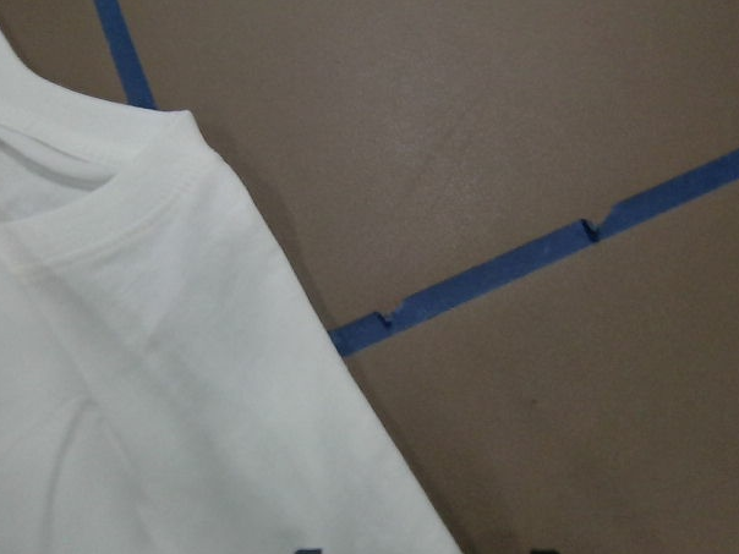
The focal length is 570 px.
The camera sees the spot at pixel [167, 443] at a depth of 6.8 inches.
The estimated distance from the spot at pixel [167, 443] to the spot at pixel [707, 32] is 9.6 inches.
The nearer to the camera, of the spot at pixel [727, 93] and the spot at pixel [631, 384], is the spot at pixel [631, 384].
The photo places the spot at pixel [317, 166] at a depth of 8.1 inches.
